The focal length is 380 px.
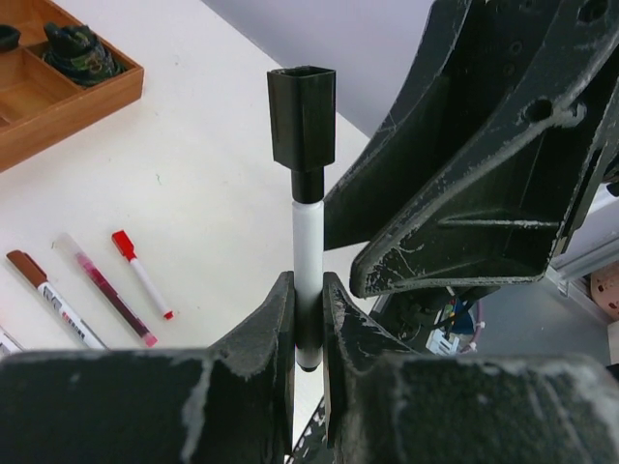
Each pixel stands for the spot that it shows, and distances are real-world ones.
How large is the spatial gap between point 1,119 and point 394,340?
0.453 meters

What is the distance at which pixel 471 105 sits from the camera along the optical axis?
15.9cm

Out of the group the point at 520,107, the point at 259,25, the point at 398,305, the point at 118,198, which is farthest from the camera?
the point at 259,25

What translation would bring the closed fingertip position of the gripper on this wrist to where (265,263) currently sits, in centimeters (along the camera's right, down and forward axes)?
(-5.8, 1.9, 30.6)

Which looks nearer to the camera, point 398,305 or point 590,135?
point 590,135

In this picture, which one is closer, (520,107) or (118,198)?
(520,107)

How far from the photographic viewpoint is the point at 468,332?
20.94 inches

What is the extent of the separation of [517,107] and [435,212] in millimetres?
41

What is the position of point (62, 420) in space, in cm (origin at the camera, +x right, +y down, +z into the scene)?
(-2.1, 1.6, 3.1)

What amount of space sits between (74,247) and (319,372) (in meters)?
0.282

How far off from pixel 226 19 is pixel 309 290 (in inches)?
32.43

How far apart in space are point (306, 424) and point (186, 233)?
0.242 metres

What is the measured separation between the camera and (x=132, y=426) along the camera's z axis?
0.030 metres

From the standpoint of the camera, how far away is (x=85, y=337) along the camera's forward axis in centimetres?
32.5

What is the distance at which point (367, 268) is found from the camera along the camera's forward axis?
11.9cm

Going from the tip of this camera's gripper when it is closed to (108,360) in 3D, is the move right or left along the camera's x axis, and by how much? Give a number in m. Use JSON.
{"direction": "left", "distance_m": 0.016}

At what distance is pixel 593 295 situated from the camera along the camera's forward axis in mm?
728

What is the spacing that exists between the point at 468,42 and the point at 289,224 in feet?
1.219

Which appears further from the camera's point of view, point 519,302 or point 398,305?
point 519,302

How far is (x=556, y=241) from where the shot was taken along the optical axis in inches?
5.45

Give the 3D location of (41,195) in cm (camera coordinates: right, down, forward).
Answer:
(-28.1, -3.6, 38.2)

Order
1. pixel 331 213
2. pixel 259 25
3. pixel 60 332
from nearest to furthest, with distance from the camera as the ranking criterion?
pixel 331 213 < pixel 60 332 < pixel 259 25

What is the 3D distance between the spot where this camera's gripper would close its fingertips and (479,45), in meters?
0.117

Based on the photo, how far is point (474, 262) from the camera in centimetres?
14.5

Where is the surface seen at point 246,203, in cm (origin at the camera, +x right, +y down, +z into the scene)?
(-9.0, -3.6, 49.1)

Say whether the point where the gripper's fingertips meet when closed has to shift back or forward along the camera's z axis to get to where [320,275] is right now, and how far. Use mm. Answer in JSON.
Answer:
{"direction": "back", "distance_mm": 30}

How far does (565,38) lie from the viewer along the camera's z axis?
115 millimetres
